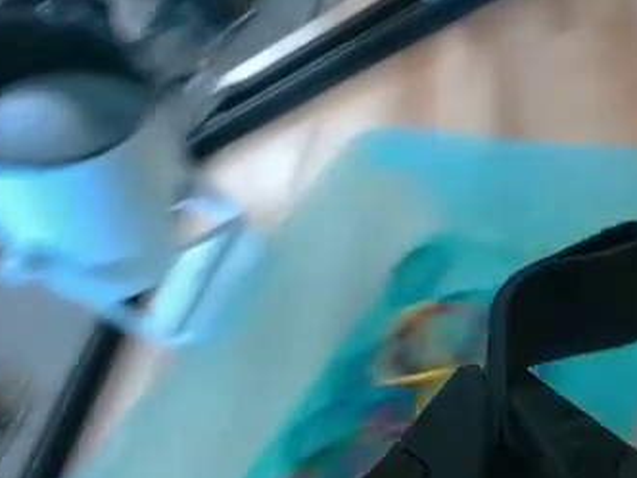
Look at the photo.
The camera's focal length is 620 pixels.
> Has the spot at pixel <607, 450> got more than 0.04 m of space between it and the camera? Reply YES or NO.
YES
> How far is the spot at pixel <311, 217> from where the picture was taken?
Its depth is about 0.443 m.
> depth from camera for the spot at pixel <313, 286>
Approximately 0.384 m.
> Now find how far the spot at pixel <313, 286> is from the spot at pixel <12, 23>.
Just about 0.214 m.
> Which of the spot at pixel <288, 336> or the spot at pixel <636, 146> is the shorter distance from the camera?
The spot at pixel <636, 146>, it seems.
